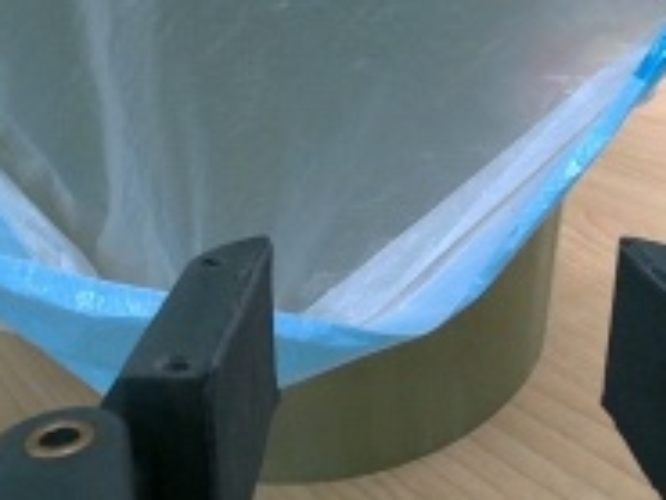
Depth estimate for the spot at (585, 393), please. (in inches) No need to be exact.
10 in
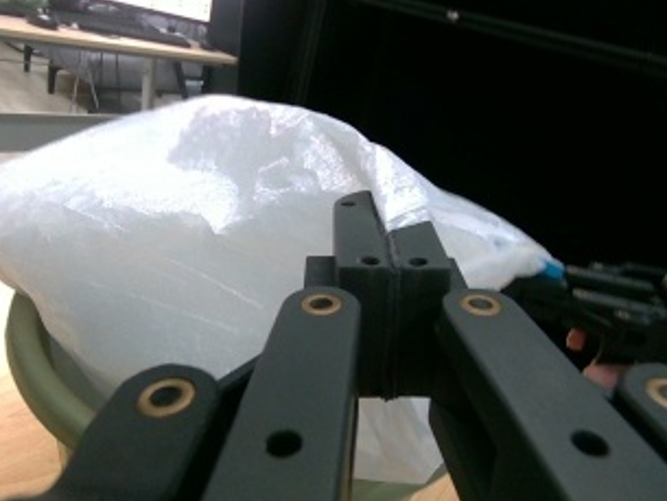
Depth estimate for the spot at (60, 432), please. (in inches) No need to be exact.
6 in
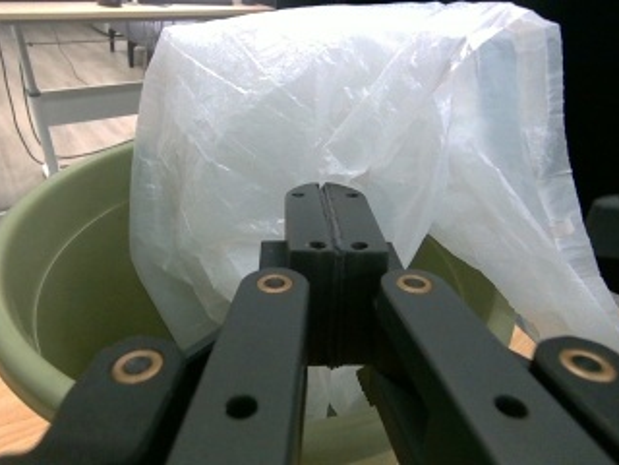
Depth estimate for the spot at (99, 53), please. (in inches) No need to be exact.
147 in
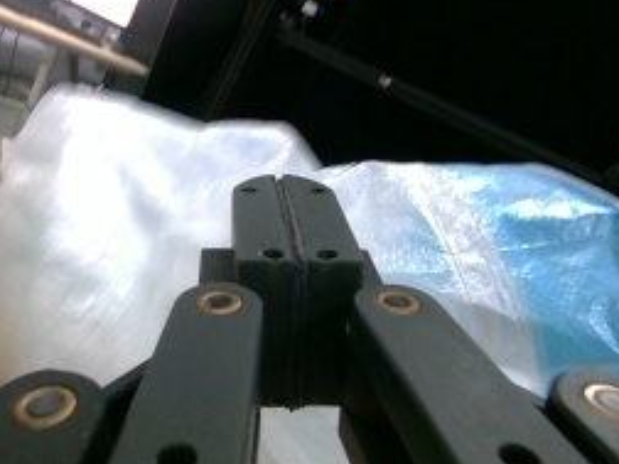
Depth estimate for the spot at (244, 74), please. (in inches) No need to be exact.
64 in
